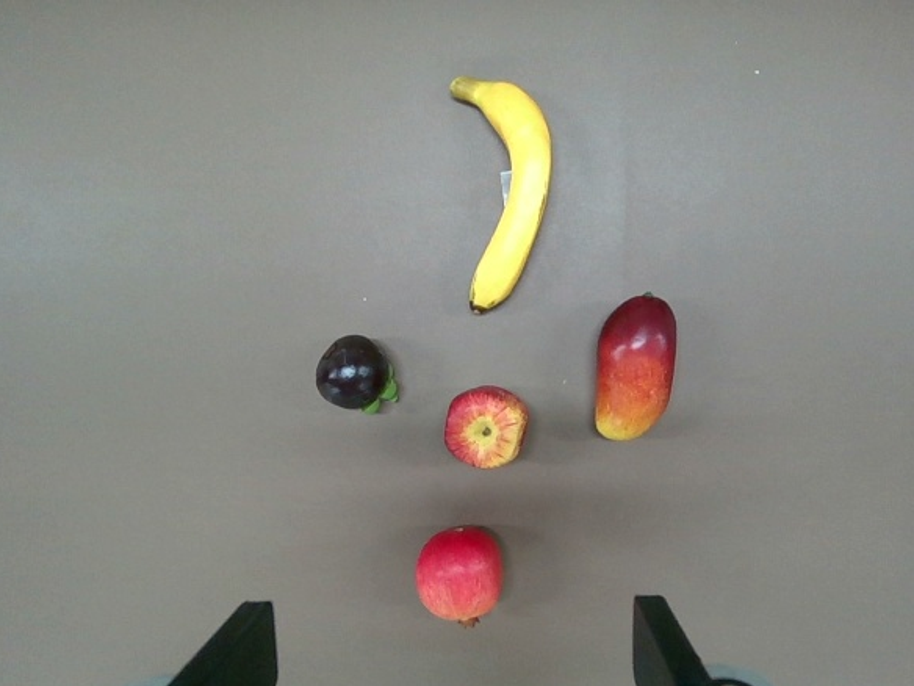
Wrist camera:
<question>lateral delta fingertips to the pomegranate near (457, 570)
A rough figure will do. Say it as you would aloud.</question>
<answer>left by two centimetres</answer>
<question>Tell me how to nudge the arm so it's aiming right at the banana. A rough figure will do. Say it as you would aloud.</question>
<answer>right by two centimetres / up by twenty-five centimetres</answer>
